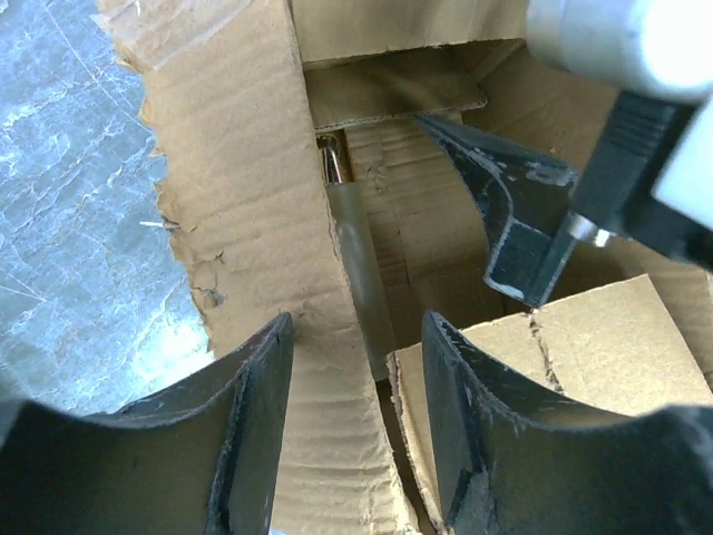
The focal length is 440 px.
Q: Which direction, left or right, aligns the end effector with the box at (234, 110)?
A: left
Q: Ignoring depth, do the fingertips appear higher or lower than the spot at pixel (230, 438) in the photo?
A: higher
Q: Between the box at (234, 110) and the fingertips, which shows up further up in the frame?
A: the box at (234, 110)
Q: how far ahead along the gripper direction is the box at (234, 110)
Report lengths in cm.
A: 5.4
